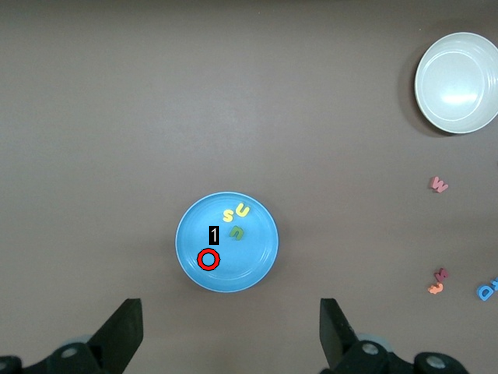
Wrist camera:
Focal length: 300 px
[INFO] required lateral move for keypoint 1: left
